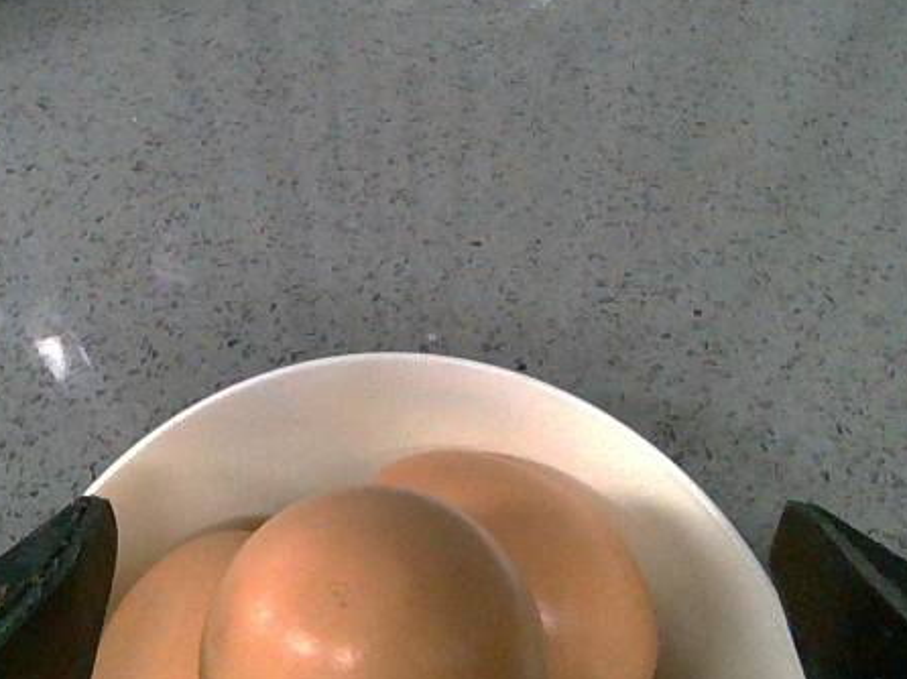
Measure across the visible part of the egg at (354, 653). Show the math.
True size ≈ 3.7 cm
Endpoints: (202, 653), (541, 653)
Apparent size = 541 - 202 = 339 px
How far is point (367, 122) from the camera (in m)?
0.264
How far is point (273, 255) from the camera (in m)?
0.229
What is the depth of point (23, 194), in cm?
24.8
